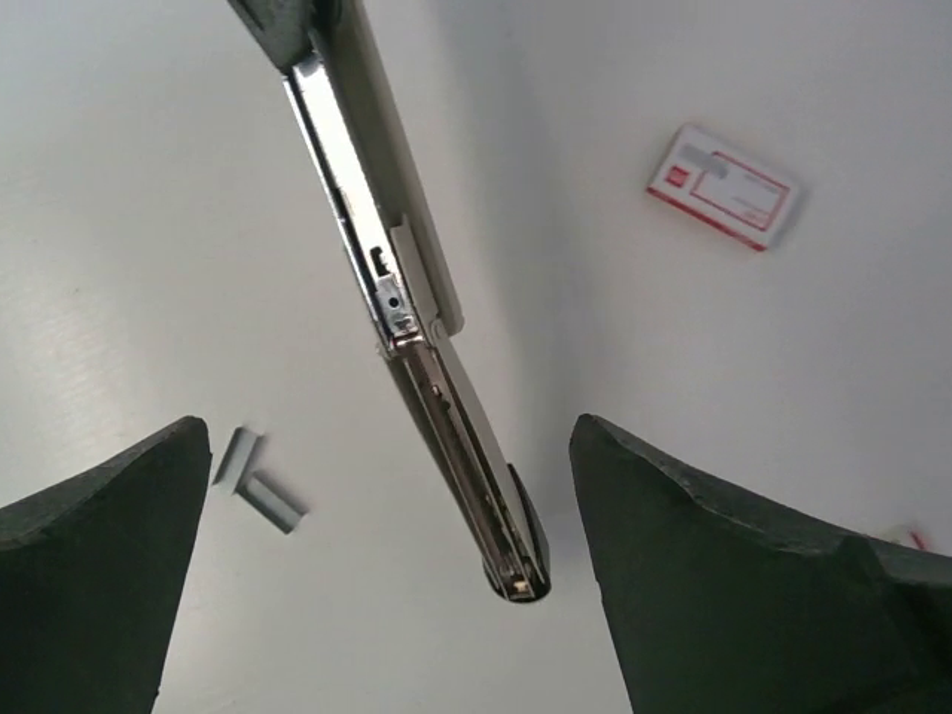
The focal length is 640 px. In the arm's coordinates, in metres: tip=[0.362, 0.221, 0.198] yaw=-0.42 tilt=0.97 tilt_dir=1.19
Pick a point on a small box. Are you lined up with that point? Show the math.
Small box: at (713, 182)
Where the gripper would land if lowered vertically: (413, 419)
Gap right in the image ≈ 0.157 m
Gap up in the image ≈ 0.122 m
Image right, in the arm's axes = (cos(yaw), sin(yaw)) = (cos(-0.42), sin(-0.42)) = (0.913, -0.408)
Image up, in the arm's axes = (-sin(yaw), cos(yaw)) = (0.408, 0.913)
Move = gap right × image right + gap up × image up = 0.157 × (0.913, -0.408) + 0.122 × (0.408, 0.913) = (0.193, 0.047) m
New position = tip + move = (0.362, 0.221) + (0.193, 0.047) = (0.555, 0.268) m
Distance to move = √(0.193² + 0.047²) = 0.199 m
Lined up (within 0.02 m)? 0.199 ≥ 0.02, so no
